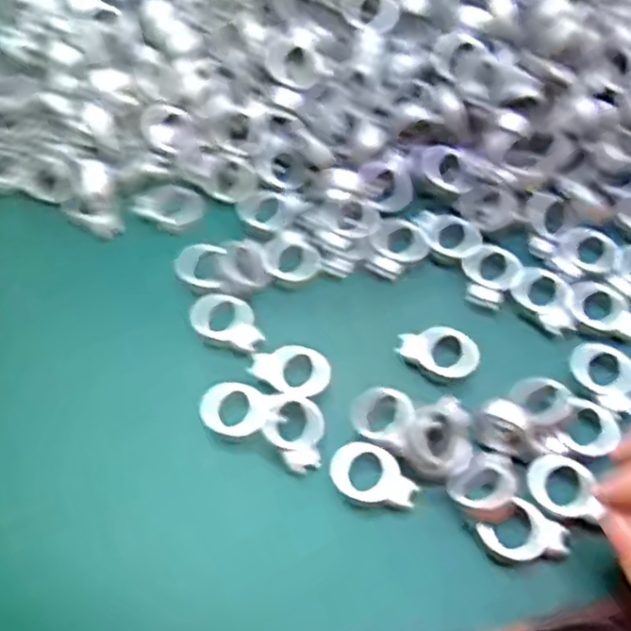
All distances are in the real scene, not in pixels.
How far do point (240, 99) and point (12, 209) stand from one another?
0.140 meters

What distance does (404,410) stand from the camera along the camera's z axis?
326mm

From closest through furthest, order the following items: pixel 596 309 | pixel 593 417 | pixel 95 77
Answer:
pixel 593 417 < pixel 596 309 < pixel 95 77

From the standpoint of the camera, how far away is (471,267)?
14.72 inches

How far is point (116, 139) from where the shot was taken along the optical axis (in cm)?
40.2

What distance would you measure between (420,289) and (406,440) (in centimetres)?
9.2

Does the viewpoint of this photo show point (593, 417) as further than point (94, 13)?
No

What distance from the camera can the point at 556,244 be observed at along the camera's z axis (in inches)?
14.97

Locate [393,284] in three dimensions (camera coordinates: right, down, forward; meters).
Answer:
(0.041, -0.016, 0.380)

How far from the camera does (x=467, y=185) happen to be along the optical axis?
0.396 metres

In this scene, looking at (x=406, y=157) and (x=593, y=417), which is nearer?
(x=593, y=417)

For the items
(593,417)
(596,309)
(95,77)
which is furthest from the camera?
(95,77)

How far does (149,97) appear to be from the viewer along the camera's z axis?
404 millimetres

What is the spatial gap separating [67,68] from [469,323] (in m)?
0.262

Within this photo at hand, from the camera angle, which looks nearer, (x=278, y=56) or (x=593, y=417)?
(x=593, y=417)

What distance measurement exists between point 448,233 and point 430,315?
0.052 metres

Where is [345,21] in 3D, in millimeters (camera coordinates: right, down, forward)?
(18, -171, 426)

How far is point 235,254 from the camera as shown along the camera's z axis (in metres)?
0.379

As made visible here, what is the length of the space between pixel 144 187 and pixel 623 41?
277 millimetres

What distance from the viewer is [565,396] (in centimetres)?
32.7

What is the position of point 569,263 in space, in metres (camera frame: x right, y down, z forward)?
(0.129, -0.026, 0.374)

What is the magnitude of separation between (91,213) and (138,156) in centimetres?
4.3

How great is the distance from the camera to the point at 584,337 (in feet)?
1.180
